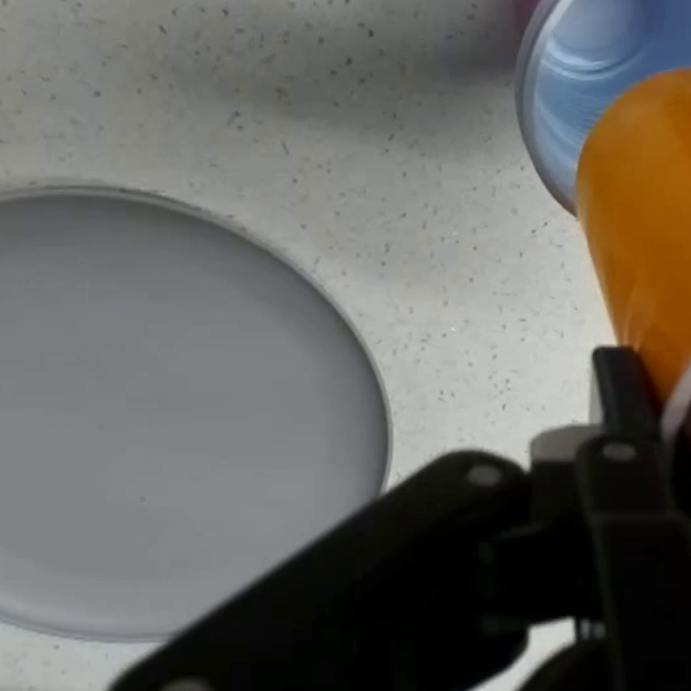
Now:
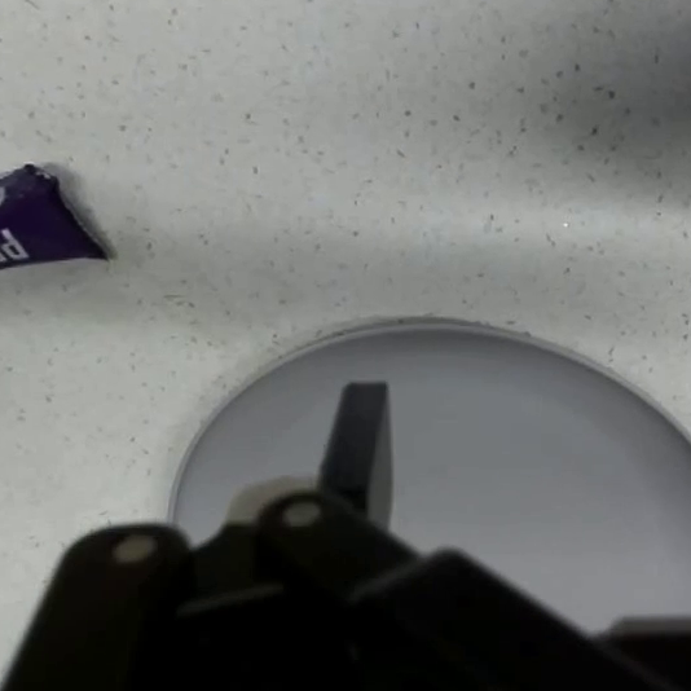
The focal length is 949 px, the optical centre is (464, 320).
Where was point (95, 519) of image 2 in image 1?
out of view
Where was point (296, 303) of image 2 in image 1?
[16, 147]
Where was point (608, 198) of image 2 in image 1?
[346, 124]
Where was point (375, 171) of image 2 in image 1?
[133, 38]
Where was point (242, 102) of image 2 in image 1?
out of view
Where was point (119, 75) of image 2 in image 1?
out of view
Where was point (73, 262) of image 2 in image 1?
out of view
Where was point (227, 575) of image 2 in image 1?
on the gripper
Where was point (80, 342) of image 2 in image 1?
out of view
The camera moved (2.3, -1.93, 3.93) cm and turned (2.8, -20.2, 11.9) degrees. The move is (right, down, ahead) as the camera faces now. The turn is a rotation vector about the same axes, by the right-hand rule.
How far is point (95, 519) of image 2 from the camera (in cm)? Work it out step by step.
Match in image 1: out of view, so can't triangulate
Estimated depth ≈ 46.6 cm
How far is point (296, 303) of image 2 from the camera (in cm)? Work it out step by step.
Match in image 1: (16, 147)
Lens distortion: small
Corrected for the turn = (16, 147) rotated by (-2.8, 20.2, -11.9) degrees = (361, 262)
Parallax in x = 361 − 296 = 65 px
Pixels from centre = 361 − 464 = -103 px
Depth = (focal length × move right − pixels from centre × move ahead) / parallax = (949 × 2.3 − (-103) × 3.93) / 65 = (2182.7 − (-404.79)) / 65 = 2587.49 / 65 = 39.8 cm
